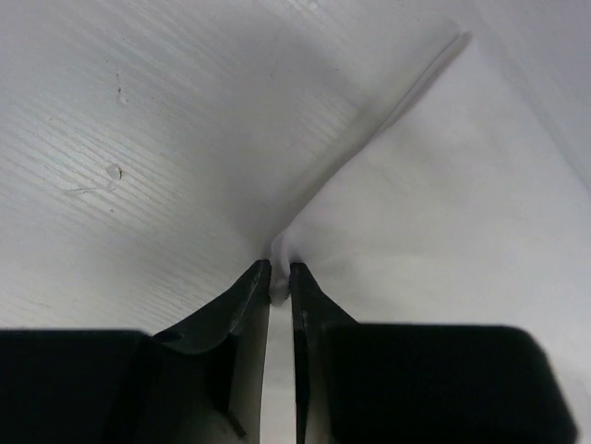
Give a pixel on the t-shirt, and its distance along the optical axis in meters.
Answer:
[433, 212], 0.150 meters

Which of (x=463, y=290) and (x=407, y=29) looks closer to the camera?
(x=407, y=29)

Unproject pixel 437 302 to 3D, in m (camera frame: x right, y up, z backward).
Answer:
(0.071, -0.036, -0.175)

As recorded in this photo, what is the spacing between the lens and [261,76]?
116 mm

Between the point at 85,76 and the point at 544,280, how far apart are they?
0.707ft

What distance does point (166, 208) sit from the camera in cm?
13.3

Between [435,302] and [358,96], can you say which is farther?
[435,302]

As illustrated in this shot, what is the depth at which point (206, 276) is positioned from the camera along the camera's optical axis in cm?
14.9

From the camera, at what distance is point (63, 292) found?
0.471 feet

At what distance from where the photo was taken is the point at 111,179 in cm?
12.5

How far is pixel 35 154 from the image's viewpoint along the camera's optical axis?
11.7 cm

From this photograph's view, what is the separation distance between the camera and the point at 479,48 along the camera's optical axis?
121 mm

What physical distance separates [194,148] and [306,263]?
64mm

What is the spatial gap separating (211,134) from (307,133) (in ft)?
0.109

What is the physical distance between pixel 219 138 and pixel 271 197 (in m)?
0.029

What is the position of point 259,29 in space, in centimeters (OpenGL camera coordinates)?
(-1.0, 6.1, -10.9)

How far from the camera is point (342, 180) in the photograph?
0.450 feet

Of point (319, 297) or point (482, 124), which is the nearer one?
point (319, 297)
